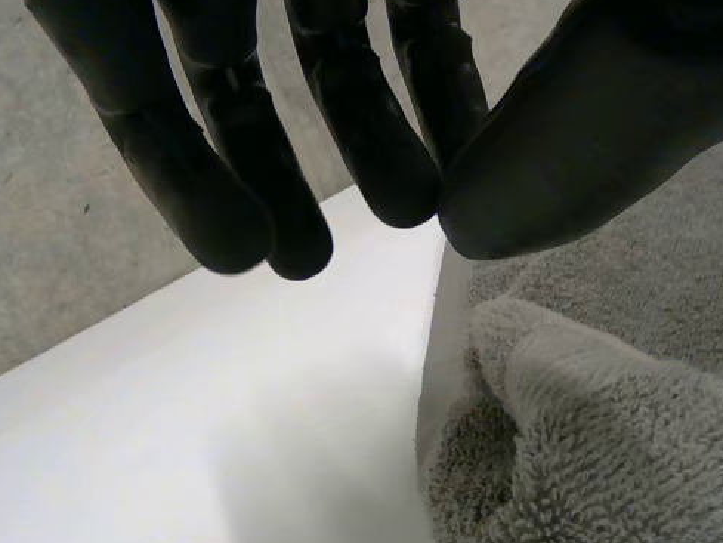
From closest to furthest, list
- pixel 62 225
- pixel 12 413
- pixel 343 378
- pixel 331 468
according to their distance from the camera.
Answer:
1. pixel 331 468
2. pixel 343 378
3. pixel 12 413
4. pixel 62 225

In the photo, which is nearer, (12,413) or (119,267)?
(12,413)

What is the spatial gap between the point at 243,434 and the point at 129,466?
6.7 cm

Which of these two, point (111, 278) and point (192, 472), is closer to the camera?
point (192, 472)

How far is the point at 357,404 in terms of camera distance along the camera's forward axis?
0.834 feet

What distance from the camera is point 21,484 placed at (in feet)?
1.083

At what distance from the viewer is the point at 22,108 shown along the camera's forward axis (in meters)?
0.524

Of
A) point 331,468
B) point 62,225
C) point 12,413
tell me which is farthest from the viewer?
point 62,225

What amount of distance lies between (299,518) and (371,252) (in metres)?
0.241

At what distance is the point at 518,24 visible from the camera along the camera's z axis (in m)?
0.696

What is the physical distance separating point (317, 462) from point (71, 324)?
43.2 centimetres

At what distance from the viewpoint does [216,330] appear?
16.25 inches

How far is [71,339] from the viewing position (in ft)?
1.842

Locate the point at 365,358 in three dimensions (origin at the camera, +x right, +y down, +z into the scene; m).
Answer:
(0.003, 0.043, 0.287)

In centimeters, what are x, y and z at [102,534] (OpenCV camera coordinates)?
(-11.1, 11.3, 25.3)

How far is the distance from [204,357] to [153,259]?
0.248 meters

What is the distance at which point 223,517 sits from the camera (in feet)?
0.744

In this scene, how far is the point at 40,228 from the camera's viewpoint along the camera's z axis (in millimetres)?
548

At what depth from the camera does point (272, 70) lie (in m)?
0.597

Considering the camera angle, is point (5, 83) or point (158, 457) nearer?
point (158, 457)

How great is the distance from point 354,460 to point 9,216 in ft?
1.507

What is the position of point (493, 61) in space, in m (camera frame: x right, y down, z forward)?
(0.159, -0.253, 0.693)

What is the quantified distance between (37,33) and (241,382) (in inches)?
15.37
